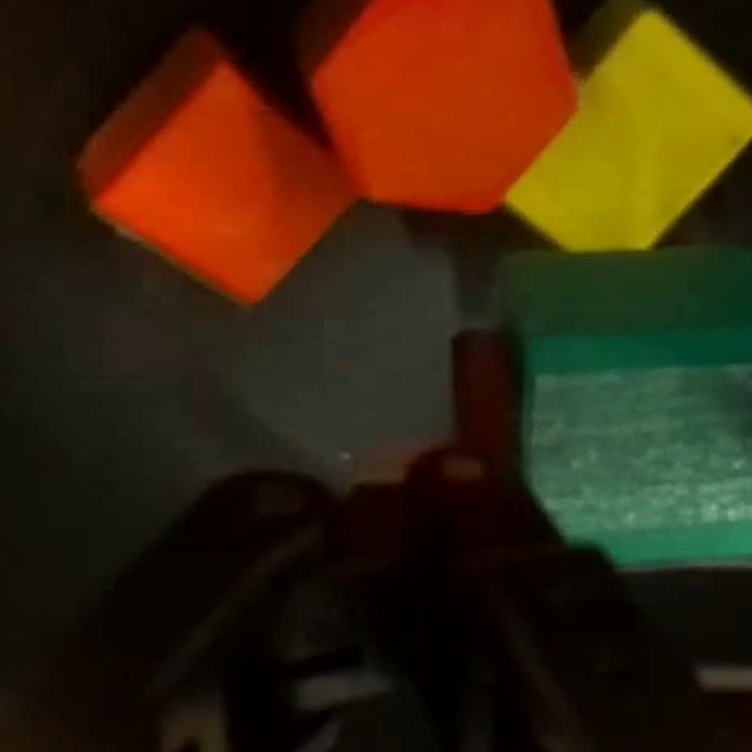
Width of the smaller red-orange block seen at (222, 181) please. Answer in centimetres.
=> Best guess: 3.3 centimetres.
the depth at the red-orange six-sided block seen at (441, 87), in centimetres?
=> It's roughly 16.4 centimetres from the lens.
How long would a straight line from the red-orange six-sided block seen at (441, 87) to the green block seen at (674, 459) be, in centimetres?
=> Around 6.0 centimetres, point to point.
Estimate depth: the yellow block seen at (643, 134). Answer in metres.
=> 0.183 metres from the camera.
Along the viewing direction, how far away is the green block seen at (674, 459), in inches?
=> Roughly 6.3 inches from the viewpoint.
